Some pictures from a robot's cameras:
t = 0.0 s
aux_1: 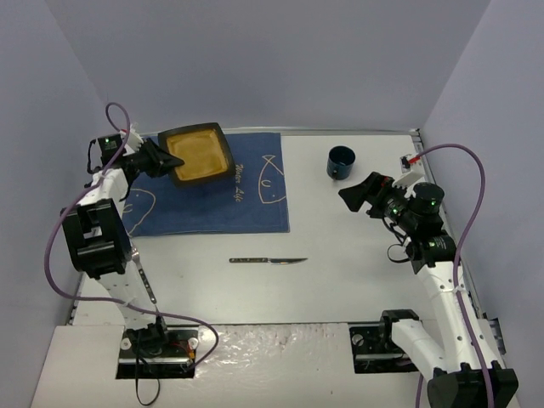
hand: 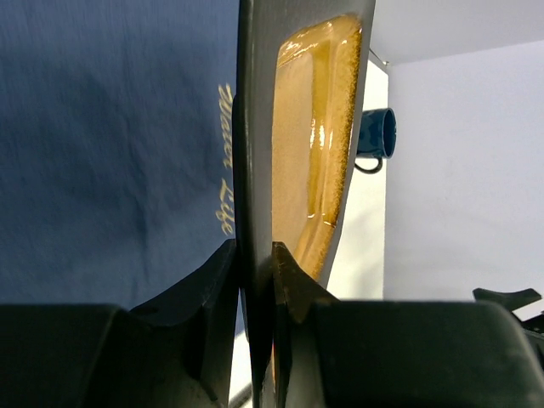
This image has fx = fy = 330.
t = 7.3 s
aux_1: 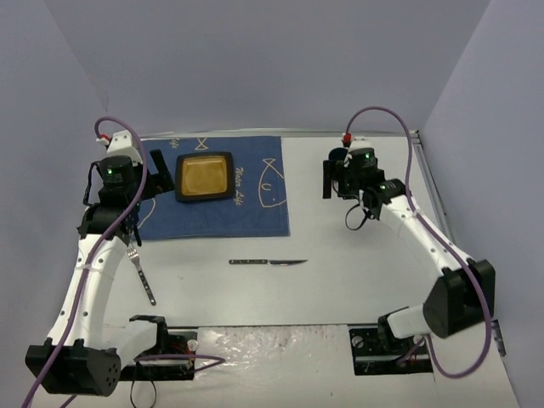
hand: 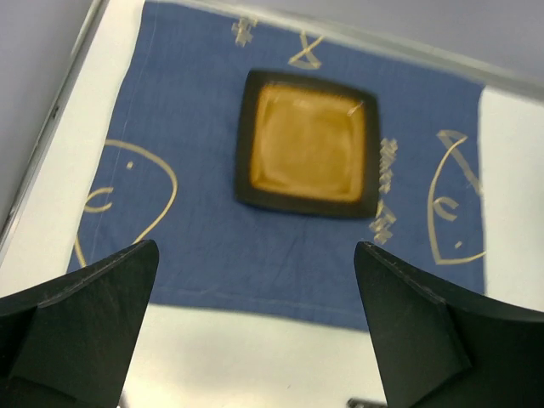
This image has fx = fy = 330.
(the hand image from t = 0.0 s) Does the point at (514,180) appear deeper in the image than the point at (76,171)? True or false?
true
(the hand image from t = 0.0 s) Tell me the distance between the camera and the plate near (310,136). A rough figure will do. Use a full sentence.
Along the camera's viewing axis, the plate near (310,136) is 21 cm out.
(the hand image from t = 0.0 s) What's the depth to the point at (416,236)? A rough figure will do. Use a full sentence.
The point at (416,236) appears at a camera distance of 93 cm.
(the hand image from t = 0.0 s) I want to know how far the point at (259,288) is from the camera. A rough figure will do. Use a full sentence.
Seen from the camera, the point at (259,288) lies at a depth of 11 cm.
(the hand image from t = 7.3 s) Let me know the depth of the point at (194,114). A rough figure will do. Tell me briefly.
The point at (194,114) sits 45 cm from the camera.
